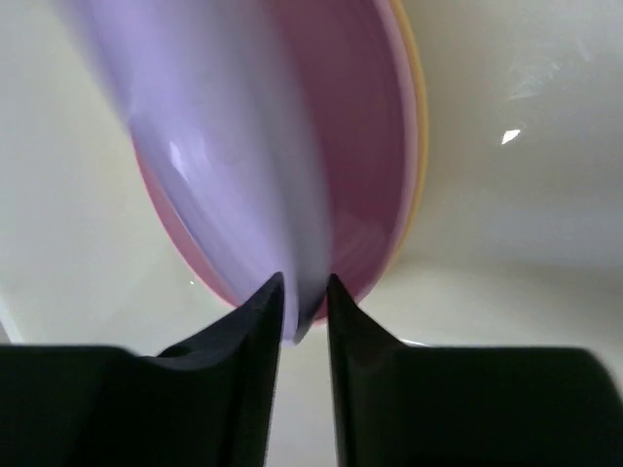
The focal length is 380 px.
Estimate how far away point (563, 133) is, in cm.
13.4
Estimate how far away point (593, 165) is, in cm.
13.1
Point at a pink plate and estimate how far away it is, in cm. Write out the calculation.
Location: (345, 46)
Edges: (320, 148), (416, 125)
Size in the image = √((416 − 320)² + (148 − 125)²) = 99 px
Actual size ≈ 4.1 cm
Distance from the camera = focal length × actual size / size in the image = 380 × 4.1 / 99 = 15.7 cm
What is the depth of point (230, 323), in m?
0.096
